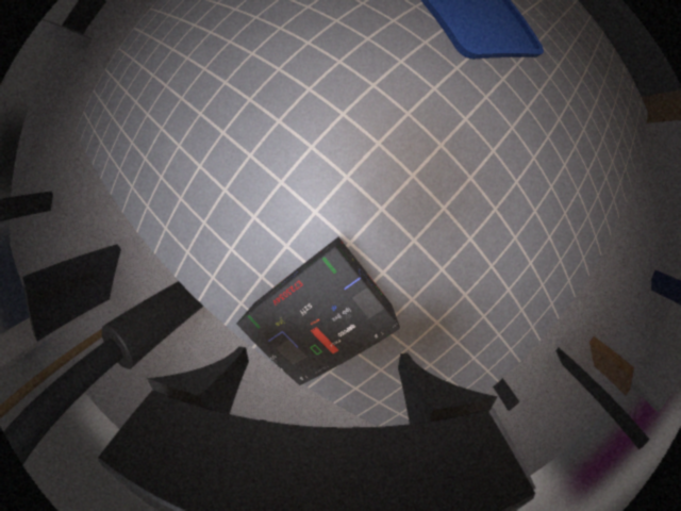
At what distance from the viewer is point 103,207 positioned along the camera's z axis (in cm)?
86.0

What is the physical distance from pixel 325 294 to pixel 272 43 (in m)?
0.254

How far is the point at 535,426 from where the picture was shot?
115.7cm

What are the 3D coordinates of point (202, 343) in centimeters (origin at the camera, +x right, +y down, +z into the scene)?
(-70.2, 44.7, 100.9)

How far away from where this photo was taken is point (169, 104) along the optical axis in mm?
183

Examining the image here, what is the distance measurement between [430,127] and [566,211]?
20.4 cm

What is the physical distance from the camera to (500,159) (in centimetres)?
18.6

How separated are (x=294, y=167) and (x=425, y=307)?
0.605 feet

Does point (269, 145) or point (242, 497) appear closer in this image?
point (242, 497)

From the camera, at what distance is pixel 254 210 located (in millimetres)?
210

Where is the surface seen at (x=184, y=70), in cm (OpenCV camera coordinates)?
(-18.1, -21.4, 17.2)

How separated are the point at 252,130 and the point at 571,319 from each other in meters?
1.718

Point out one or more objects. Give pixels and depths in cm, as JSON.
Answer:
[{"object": "tray", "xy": [480, 33], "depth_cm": 14.6}, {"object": "box", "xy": [320, 315], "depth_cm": 18.1}]

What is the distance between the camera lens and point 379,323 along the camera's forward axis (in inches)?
7.09

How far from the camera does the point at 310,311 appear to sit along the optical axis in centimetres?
18.0

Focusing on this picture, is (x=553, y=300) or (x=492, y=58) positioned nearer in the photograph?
(x=492, y=58)

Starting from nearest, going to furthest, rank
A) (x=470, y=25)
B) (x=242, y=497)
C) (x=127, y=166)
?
(x=242, y=497) < (x=470, y=25) < (x=127, y=166)

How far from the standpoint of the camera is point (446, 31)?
150 mm
